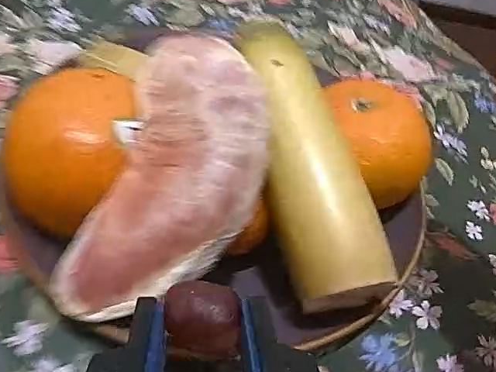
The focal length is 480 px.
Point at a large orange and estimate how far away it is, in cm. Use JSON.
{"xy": [63, 155], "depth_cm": 15.1}
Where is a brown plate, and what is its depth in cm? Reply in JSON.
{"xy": [257, 273], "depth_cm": 18.1}
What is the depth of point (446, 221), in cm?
22.3
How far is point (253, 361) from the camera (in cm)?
9.1
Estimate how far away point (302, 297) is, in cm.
15.2
